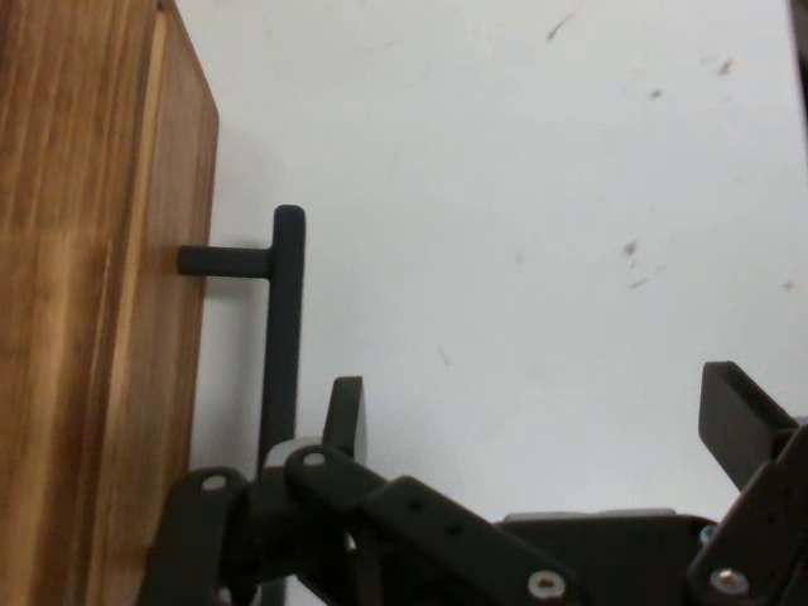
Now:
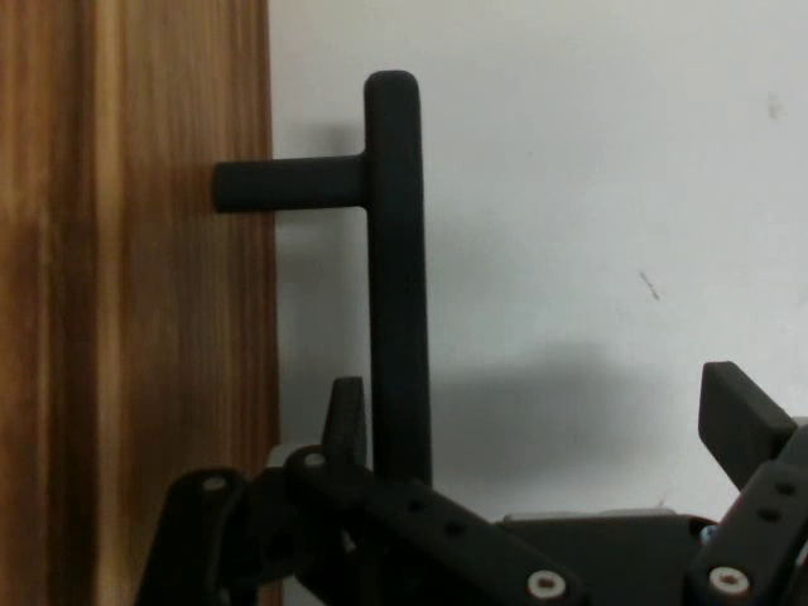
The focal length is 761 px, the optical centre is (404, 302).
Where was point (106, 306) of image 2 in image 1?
[128, 295]
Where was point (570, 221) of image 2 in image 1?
[394, 314]
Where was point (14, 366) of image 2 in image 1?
[84, 312]
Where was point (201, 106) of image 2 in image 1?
[178, 212]
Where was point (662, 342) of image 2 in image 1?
[444, 392]
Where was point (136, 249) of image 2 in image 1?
[144, 273]
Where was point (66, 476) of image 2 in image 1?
[100, 373]
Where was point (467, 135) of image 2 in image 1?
[335, 256]
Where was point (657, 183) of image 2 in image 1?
[447, 296]
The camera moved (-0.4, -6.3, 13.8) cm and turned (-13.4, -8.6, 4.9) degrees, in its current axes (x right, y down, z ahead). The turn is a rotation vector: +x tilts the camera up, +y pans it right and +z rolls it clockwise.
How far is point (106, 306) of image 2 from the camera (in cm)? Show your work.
Match in image 1: (128, 295)
Lens distortion: small
Without the rotation = (128, 295) rotated by (13.4, 8.6, -4.9) degrees = (239, 136)
Disparity in y = 136 − 306 = -170 px
Pixels from centre = 136 − 302 = -166 px
Depth = (focal length × move down − pixels from centre × move ahead) ÷ disparity = (761 × (-6.3) − (-166) × 13.8) ÷ (-170) = (-4794.3 − (-2290.8)) ÷ (-170) = -2503.5 ÷ (-170) = 14.7 cm
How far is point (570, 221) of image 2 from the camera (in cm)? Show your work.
Match in image 1: (394, 314)
Lens distortion: small
Without the rotation = (394, 314) rotated by (13.4, 8.6, -4.9) degrees = (504, 128)
Disparity in y = 128 − 221 = -93 px
Pixels from centre = 128 − 302 = -174 px
Depth = (focal length × move down − pixels from centre × move ahead) ÷ disparity = (761 × (-6.3) − (-174) × 13.8) ÷ (-93) = (-4794.3 − (-2401.2)) ÷ (-93) = -2393.1 ÷ (-93) = 25.7 cm
